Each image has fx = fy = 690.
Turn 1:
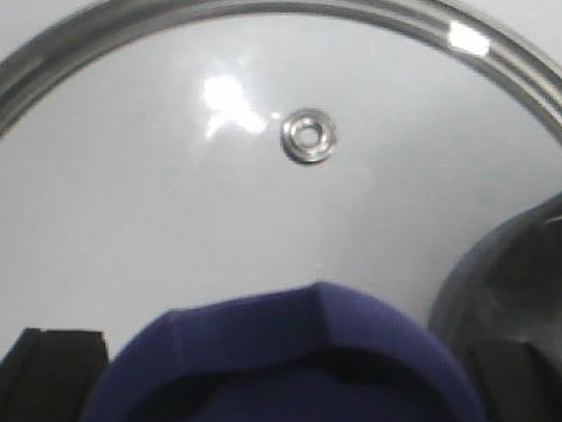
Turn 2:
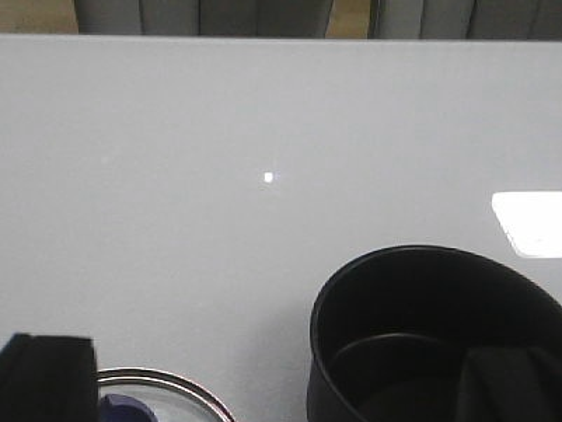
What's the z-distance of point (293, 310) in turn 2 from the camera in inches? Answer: 21.1
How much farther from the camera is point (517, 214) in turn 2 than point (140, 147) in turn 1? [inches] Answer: 13.2
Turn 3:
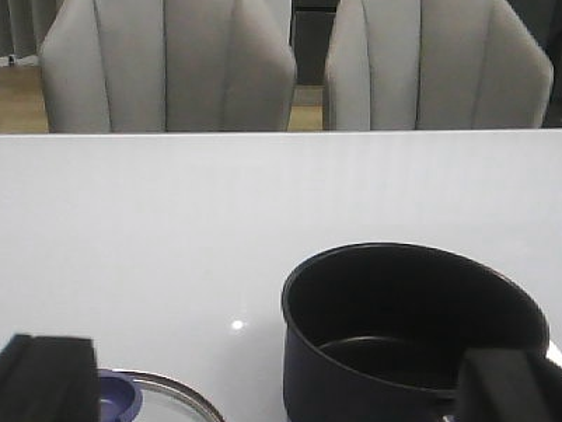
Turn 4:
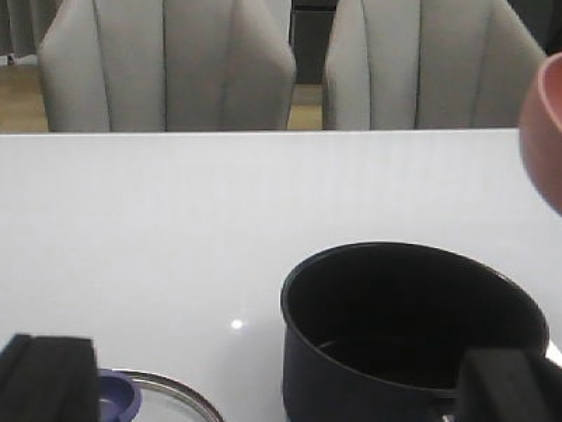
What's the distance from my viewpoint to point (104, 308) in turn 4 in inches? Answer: 22.5
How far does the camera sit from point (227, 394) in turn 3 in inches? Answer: 19.1
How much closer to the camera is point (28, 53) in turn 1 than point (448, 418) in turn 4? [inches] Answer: 8.5
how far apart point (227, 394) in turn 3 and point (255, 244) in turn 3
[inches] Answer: 8.7
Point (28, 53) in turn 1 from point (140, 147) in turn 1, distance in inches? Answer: 6.4
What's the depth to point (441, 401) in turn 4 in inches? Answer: 14.6
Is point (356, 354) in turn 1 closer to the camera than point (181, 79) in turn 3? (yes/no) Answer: yes
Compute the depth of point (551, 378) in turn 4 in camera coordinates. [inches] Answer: 3.7
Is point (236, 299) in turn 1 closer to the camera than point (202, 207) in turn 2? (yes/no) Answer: yes
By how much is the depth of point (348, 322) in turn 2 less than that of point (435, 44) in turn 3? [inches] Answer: 38.0
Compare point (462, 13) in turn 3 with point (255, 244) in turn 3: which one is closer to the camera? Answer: point (255, 244) in turn 3
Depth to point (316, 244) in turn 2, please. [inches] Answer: 23.5
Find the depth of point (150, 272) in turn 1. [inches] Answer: 12.9
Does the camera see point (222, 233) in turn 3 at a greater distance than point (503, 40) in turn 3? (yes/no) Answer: no
